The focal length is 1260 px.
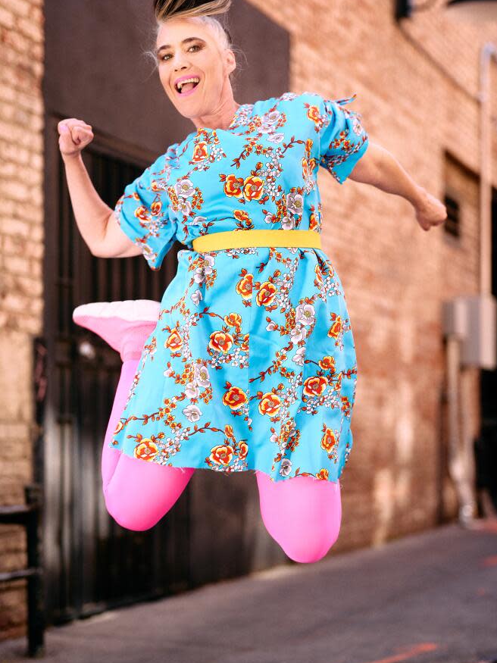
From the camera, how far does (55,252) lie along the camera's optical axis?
657cm

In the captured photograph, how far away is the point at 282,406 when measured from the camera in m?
2.90

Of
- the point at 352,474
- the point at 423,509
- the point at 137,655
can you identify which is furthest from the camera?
the point at 423,509

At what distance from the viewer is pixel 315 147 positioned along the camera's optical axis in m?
3.01

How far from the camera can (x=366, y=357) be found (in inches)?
411

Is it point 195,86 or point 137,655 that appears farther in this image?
point 137,655

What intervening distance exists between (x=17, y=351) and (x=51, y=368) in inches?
12.6

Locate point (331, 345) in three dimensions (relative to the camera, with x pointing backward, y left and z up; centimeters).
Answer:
(-297, -20, -3)

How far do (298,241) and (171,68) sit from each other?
503mm

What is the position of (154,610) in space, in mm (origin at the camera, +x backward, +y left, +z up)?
(-7135, 538, -1590)

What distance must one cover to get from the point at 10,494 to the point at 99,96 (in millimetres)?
2238

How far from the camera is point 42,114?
6448 mm

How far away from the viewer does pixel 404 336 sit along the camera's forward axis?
37.7 ft

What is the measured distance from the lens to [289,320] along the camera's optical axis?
9.65ft

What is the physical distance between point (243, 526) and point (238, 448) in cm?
583

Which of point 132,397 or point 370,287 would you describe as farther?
point 370,287

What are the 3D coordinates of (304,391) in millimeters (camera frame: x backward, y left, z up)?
(-2933, -132, -140)

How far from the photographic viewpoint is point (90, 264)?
22.8 feet

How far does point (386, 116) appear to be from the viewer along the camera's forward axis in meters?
10.9

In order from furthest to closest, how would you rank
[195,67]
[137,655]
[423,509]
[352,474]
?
[423,509], [352,474], [137,655], [195,67]

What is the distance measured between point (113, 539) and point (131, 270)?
1.56 m

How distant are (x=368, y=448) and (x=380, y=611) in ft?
11.0

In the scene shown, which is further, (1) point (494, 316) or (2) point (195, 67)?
(1) point (494, 316)
